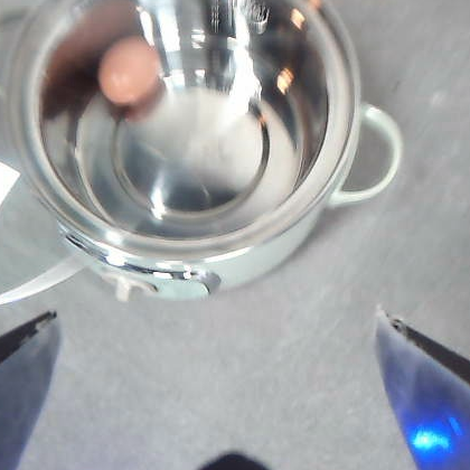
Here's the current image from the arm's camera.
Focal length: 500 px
What's the along-axis gap between the gripper tips and the reddish-brown egg? Roughly is fine. Answer: About 30 centimetres.
What's the left-right separation from the fingertips to the reddish-brown egg? Roughly is fine. Answer: 8 centimetres to the left to line up with the reddish-brown egg.
need the TCP aimed at the reddish-brown egg, camera frame up or down? Answer: Up, in the image.
